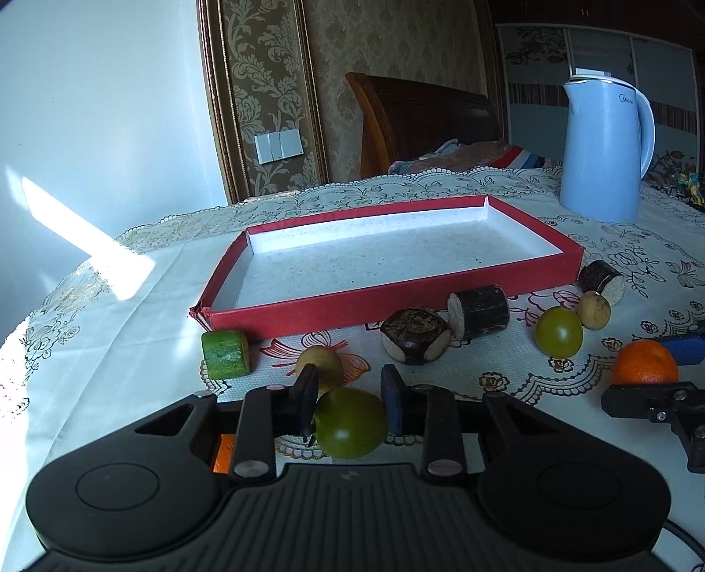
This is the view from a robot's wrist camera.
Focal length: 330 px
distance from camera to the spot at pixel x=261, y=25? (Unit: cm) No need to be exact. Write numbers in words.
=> Seventy-five centimetres.
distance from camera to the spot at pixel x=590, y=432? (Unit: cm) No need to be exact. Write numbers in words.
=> Thirteen centimetres.
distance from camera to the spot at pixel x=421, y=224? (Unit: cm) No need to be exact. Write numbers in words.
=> Forty centimetres.
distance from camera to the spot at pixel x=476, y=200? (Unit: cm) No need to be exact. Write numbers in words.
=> Forty centimetres.
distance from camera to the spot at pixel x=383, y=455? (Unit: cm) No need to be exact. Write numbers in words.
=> Fifteen centimetres.
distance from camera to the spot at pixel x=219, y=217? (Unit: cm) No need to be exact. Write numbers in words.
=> Sixty centimetres.
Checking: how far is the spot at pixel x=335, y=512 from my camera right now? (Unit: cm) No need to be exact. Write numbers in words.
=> Five centimetres.
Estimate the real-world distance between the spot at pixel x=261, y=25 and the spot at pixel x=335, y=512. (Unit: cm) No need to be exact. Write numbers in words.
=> One hundred fifteen centimetres.
